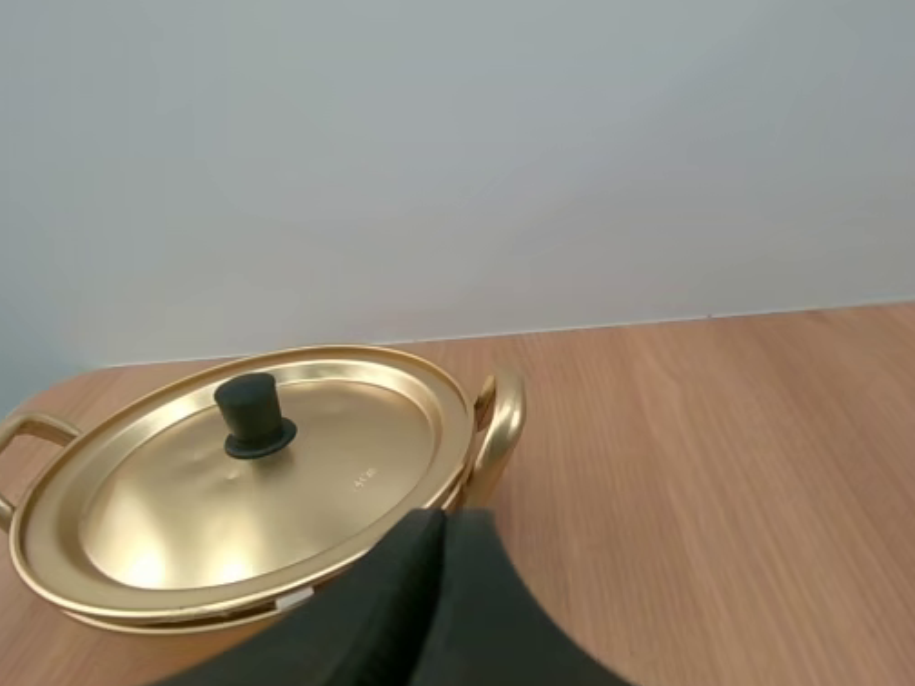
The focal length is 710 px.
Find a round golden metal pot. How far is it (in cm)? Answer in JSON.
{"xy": [147, 532], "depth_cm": 23.9}
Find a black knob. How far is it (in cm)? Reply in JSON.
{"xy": [262, 432], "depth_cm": 26.3}
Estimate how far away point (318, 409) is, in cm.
29.8
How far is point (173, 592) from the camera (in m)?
0.21
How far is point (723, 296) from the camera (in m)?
0.49
